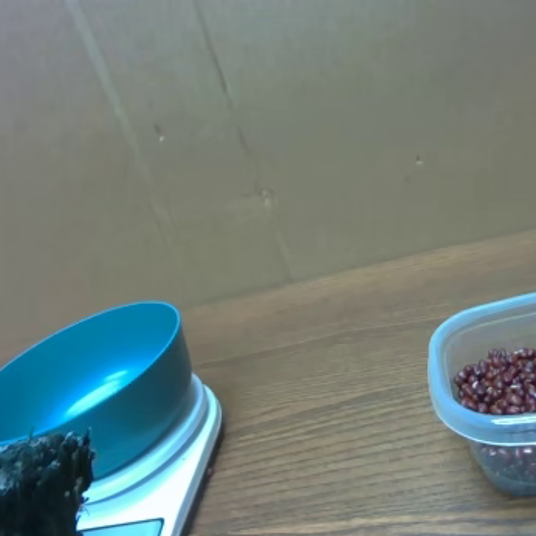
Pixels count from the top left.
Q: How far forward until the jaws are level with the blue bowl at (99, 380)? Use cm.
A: Looks like 29.8 centimeters.
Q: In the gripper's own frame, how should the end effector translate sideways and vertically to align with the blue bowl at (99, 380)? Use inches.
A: To line the gripper up with the blue bowl at (99, 380) in its own frame, it should move 8.4 inches left and 7.9 inches down.
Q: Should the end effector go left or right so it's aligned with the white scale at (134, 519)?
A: Left, as far as I can tell.
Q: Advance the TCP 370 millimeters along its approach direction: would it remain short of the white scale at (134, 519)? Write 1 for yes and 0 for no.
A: 0
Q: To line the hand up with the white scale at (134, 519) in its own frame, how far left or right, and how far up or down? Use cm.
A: Move the gripper 13.3 centimeters left and 21.1 centimeters down.
